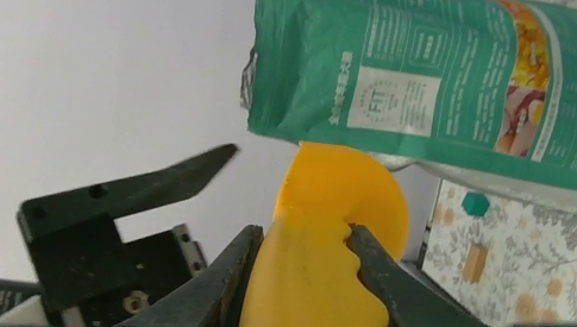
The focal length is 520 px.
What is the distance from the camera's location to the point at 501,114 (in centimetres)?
43.0

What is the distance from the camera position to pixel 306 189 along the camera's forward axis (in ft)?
0.552

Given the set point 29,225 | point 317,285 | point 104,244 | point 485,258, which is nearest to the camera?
point 317,285

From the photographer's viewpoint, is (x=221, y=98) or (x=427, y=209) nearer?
(x=221, y=98)

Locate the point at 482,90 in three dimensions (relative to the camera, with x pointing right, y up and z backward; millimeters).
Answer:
(164, 61, -428)

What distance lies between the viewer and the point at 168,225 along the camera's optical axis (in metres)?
0.859

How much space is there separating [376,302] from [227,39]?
77.3 centimetres

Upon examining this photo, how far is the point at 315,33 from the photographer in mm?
418

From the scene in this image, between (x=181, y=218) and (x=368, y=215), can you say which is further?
(x=181, y=218)

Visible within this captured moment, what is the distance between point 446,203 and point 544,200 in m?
0.328

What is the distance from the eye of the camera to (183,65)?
0.817 meters

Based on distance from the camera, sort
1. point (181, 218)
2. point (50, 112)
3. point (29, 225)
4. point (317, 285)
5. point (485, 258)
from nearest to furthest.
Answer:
point (317, 285) < point (29, 225) < point (485, 258) < point (50, 112) < point (181, 218)

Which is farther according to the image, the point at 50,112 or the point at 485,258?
the point at 50,112

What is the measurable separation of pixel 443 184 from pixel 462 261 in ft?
0.444

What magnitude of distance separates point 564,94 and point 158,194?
351 mm

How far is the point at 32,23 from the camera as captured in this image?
2.521 ft

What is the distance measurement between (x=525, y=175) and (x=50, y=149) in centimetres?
68.2

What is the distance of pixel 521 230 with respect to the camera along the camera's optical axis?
633 millimetres

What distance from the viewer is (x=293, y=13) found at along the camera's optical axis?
1.358 feet

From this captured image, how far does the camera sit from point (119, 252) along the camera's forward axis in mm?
308

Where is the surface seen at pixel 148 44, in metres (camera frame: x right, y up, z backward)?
(-0.216, 0.183, -0.801)

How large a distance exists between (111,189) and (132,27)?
22.15 inches

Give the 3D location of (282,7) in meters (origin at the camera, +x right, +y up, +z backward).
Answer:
(-0.005, 0.125, -0.414)
